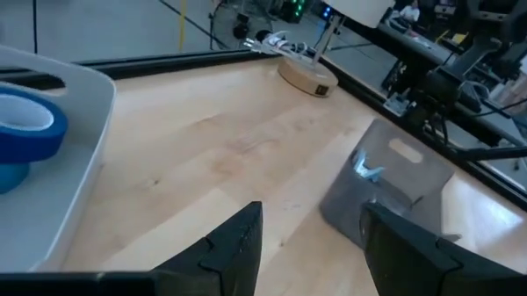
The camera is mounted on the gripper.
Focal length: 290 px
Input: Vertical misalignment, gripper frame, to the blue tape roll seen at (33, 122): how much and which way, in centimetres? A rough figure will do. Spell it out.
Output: up: one centimetre
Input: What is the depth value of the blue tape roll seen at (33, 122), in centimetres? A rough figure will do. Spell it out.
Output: twenty-one centimetres
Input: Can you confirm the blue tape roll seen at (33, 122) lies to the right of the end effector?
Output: no
